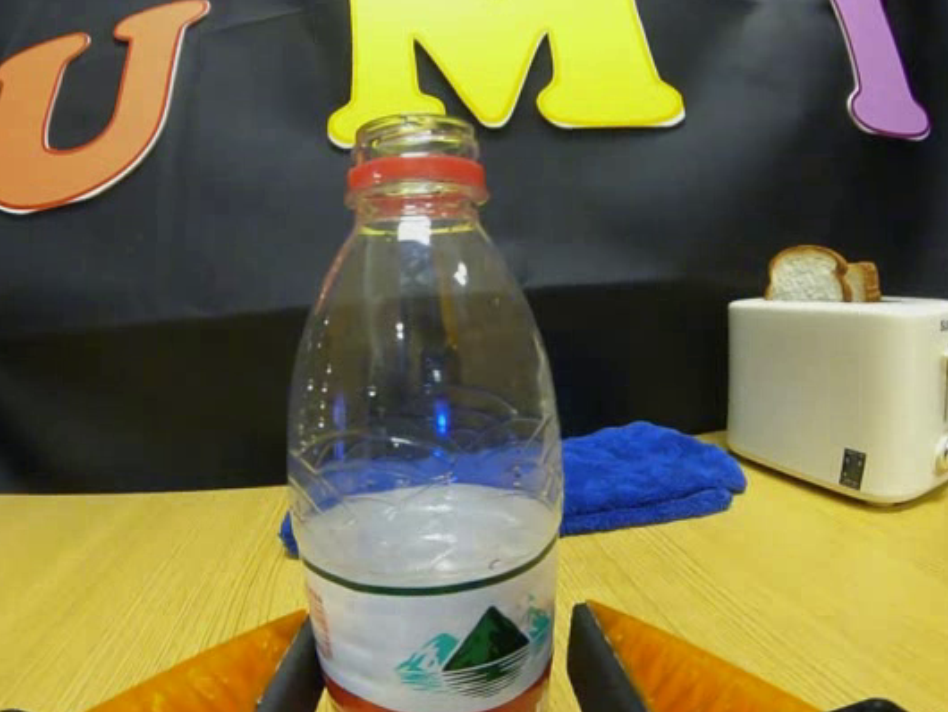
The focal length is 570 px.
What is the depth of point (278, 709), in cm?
9.5
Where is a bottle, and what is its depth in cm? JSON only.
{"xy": [423, 378], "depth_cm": 9.7}
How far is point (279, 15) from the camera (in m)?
0.438
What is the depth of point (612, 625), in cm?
12.8
